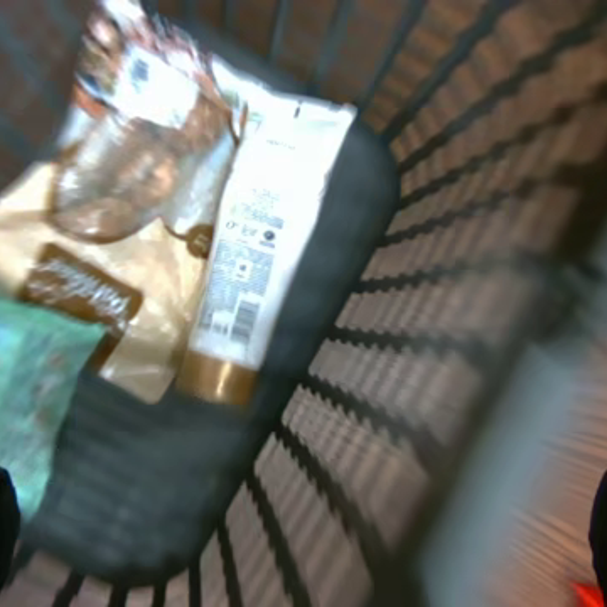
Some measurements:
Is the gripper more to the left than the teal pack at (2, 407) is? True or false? False.
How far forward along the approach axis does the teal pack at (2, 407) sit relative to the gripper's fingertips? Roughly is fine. 21 centimeters.
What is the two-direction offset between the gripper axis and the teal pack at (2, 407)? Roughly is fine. Left: 18 centimeters, down: 14 centimeters.
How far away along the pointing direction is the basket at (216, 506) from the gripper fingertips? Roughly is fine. 20 centimeters.
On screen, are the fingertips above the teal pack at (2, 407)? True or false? False.
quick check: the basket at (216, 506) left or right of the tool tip Left.
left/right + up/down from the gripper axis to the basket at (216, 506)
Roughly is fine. Left: 5 centimeters, down: 21 centimeters.
